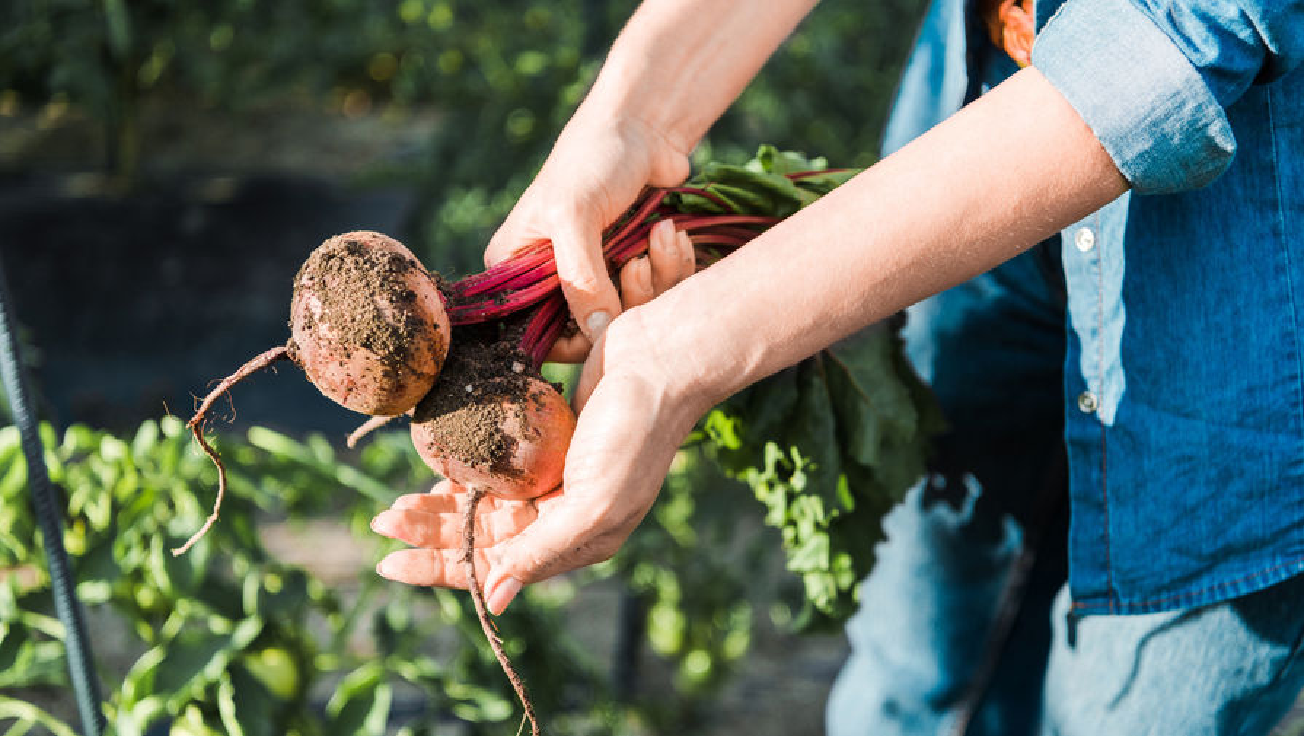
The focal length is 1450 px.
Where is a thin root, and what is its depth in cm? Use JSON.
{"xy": [204, 442], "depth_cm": 69.2}
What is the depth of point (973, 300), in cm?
76.7
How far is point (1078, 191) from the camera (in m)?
0.570
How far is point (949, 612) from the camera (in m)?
0.852
